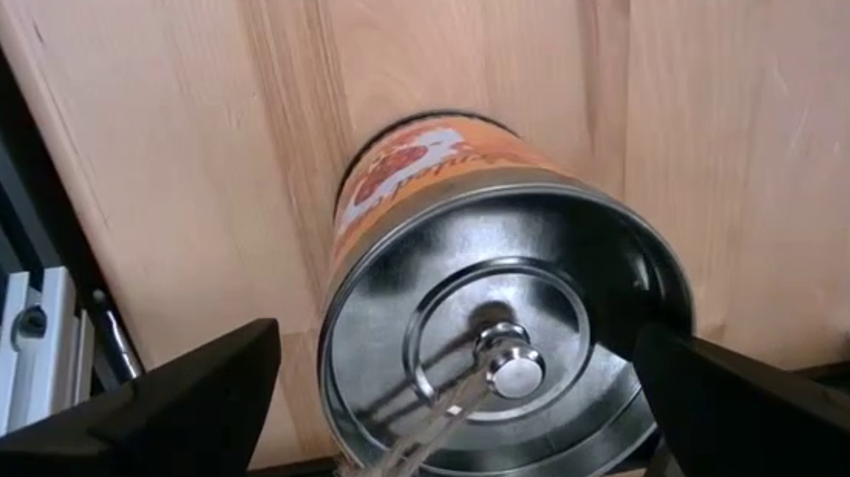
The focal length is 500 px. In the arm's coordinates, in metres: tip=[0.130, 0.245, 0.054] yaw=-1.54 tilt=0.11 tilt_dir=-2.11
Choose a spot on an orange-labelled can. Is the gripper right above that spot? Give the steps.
Orange-labelled can: at (496, 315)
Where the gripper would land: (465, 341)
Gap right in the picture ~ 0.005 m
Gap up in the picture ~ 0.009 m
Picture right, in the arm's axes = (cos(yaw), sin(yaw)) = (cos(-1.54), sin(-1.54)) = (0.031, -1.000)
Picture up, in the arm's axes = (-sin(yaw), cos(yaw)) = (1.000, 0.031)
Move = gap right * picture right + gap up * picture up = 0.005 * (0.031, -1.000) + 0.009 * (1.000, 0.031) = (0.009, -0.005) m
Goal = tip + move = (0.130, 0.245) + (0.009, -0.005) = (0.139, 0.240) m
Length of the move = sqrt(0.009**2 + (-0.005)**2) = 0.010 m
Lined up (within 0.02 m)? 0.010 < 0.02, so yes
